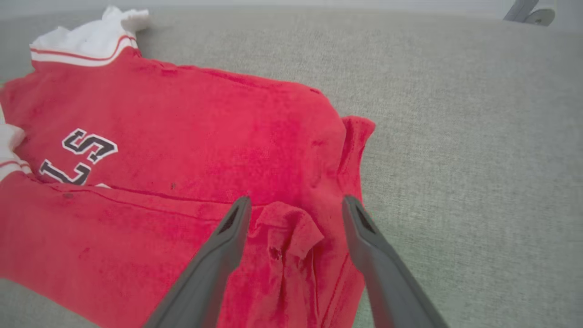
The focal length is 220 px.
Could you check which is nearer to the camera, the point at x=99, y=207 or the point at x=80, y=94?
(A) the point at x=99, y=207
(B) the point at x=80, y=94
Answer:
A
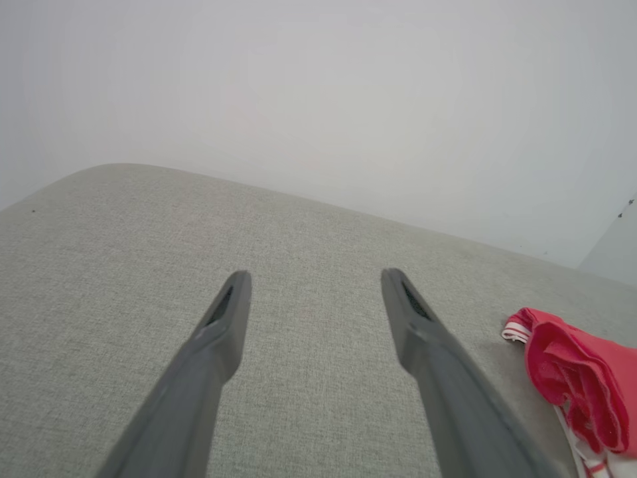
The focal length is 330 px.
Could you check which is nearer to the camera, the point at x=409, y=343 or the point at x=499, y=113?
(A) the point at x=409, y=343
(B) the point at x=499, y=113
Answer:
A
